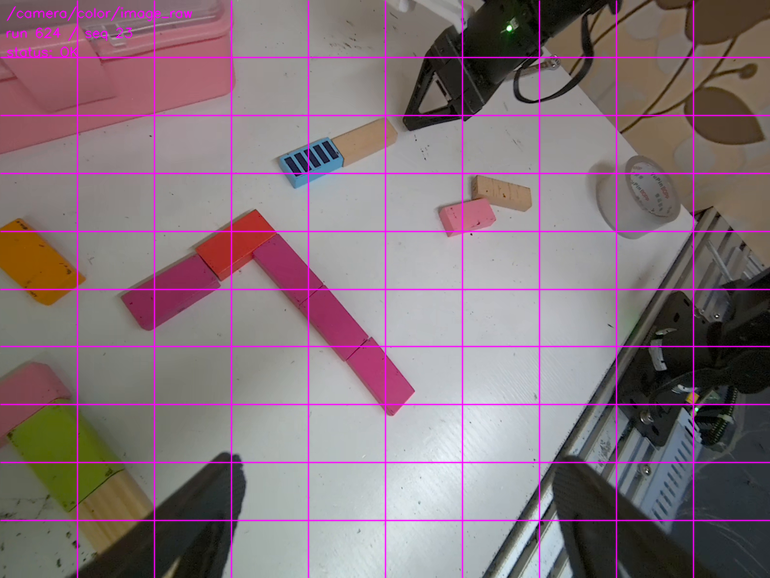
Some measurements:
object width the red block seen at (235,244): 3.5cm
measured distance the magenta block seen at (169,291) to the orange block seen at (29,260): 8.9cm
